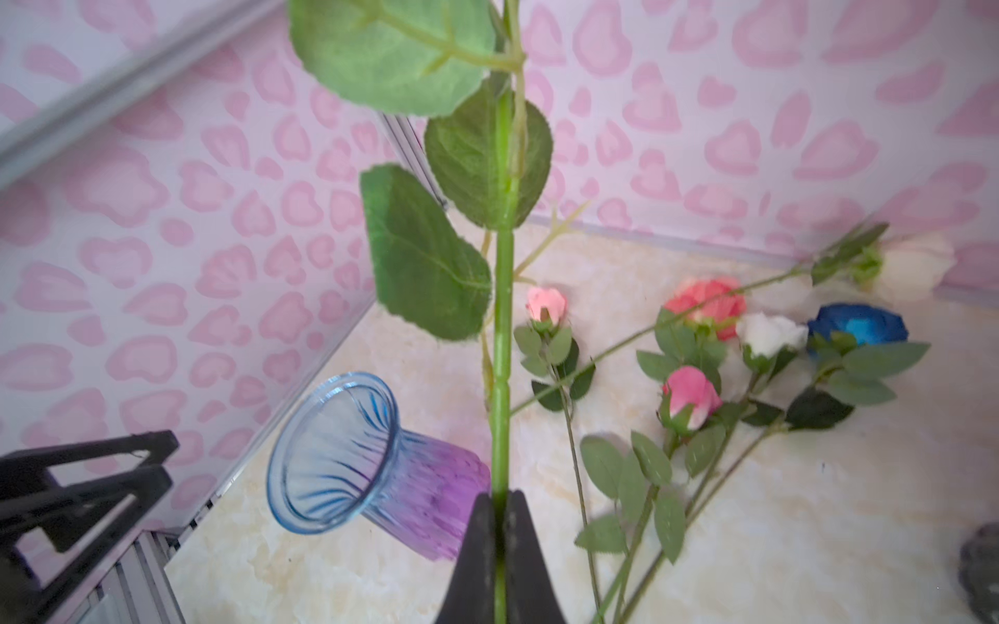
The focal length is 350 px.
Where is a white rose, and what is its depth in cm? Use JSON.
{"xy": [765, 332], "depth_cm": 35.7}
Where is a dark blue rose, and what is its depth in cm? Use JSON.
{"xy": [875, 326], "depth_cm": 32.2}
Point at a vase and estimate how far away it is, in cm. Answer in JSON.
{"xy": [348, 466], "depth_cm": 28.4}
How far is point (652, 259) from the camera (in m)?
0.507
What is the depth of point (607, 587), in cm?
32.2
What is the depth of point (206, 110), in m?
0.464
